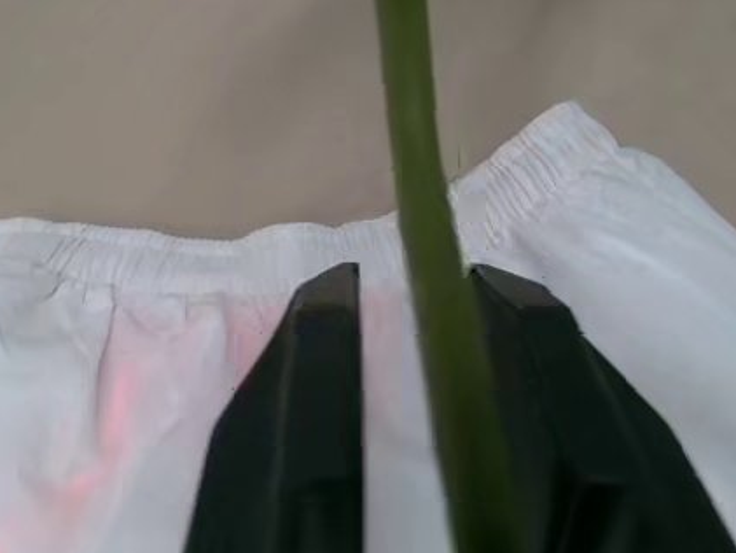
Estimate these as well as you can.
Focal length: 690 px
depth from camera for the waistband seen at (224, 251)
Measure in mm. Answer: 256
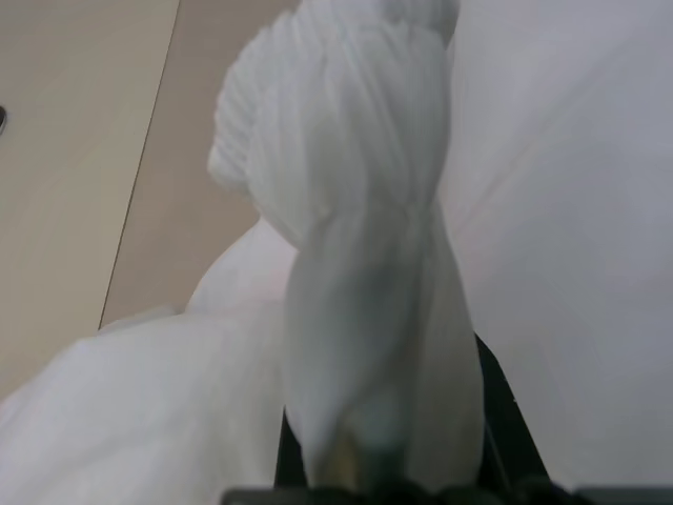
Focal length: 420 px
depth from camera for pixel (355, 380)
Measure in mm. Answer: 71
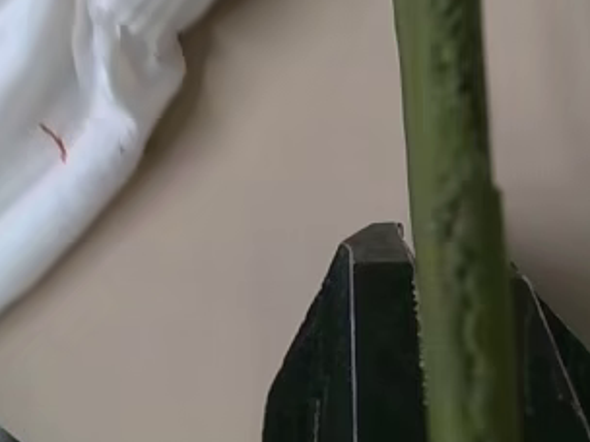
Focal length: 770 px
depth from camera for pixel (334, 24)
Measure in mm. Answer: 129
